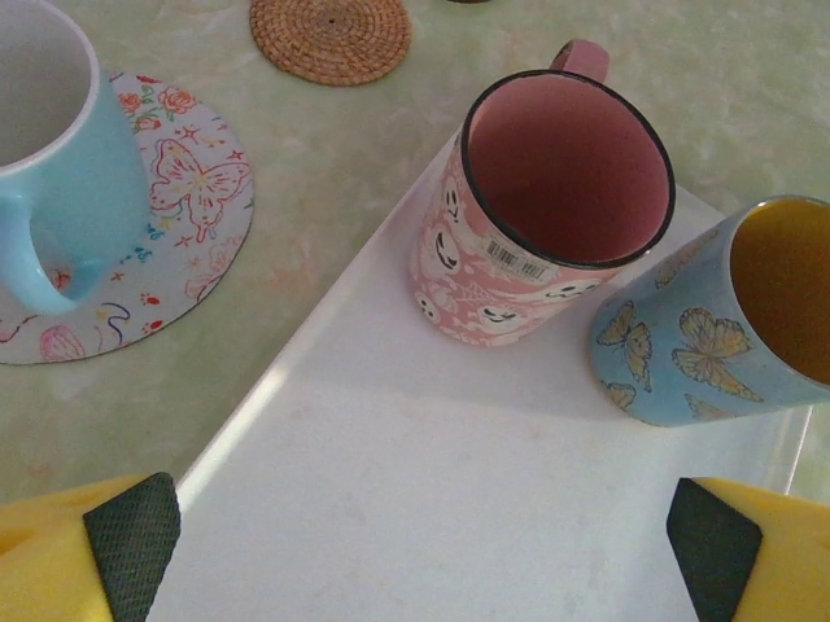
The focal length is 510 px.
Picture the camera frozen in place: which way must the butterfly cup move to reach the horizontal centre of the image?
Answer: left
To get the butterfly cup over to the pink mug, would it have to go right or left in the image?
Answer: left
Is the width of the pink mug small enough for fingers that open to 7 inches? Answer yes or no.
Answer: yes
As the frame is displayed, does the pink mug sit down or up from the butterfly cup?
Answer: up
